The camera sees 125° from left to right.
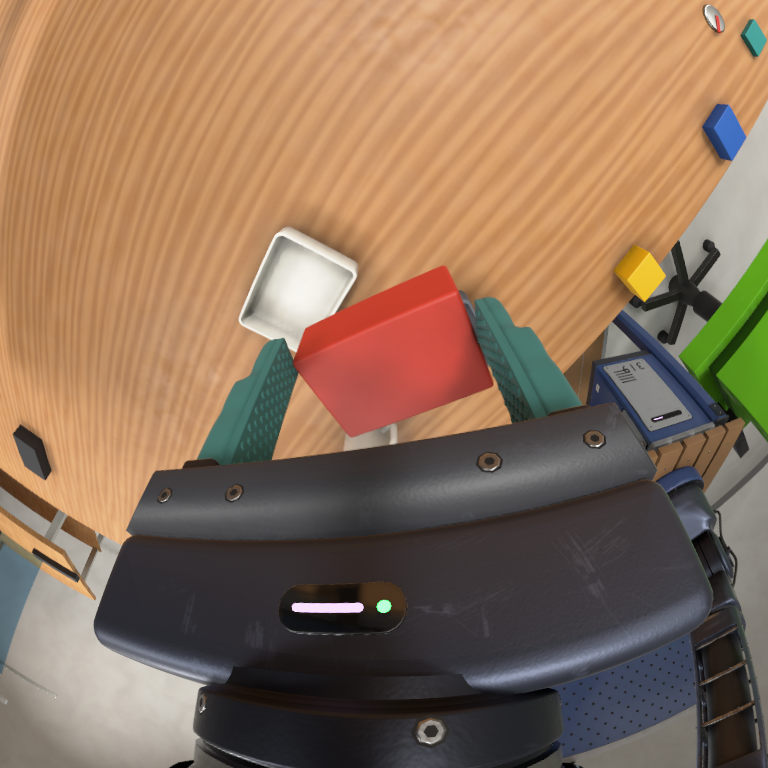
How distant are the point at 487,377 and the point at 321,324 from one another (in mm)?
85

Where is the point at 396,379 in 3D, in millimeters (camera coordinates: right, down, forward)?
(6, -2, 160)

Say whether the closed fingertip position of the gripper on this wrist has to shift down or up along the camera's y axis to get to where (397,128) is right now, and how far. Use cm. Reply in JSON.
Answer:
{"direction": "up", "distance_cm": 26.9}

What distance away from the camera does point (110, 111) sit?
0.266m

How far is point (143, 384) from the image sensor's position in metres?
0.541

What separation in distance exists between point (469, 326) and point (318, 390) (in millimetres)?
75

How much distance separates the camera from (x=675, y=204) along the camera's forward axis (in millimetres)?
343

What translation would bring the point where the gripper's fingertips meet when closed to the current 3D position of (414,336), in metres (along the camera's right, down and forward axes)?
(0.014, 0.000, -0.005)

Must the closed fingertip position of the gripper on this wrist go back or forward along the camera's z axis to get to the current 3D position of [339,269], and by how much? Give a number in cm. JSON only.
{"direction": "forward", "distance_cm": 27.7}

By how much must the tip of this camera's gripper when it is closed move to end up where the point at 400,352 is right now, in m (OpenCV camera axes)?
(0.008, 0.007, 0.000)

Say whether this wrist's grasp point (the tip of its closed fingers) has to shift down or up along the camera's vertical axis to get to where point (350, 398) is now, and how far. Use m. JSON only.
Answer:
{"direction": "down", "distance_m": 0.027}

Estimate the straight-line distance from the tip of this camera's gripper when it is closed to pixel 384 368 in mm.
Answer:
14

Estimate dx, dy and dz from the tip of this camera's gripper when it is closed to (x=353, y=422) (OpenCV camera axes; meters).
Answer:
(-0.014, 0.040, 0.026)

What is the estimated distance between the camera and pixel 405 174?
14.12 inches

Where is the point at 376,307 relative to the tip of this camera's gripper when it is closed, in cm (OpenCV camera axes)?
(-0.2, -1.4, 0.5)

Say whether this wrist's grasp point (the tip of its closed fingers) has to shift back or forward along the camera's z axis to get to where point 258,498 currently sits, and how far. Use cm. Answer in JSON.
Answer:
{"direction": "back", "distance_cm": 8.8}

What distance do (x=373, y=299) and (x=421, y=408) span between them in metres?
0.058

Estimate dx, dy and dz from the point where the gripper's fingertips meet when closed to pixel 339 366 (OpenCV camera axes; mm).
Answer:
(-19, 13, 4)

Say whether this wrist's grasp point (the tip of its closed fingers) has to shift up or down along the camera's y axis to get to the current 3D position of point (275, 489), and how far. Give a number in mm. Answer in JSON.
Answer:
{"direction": "down", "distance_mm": 41}

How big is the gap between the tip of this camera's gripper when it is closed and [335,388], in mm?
33
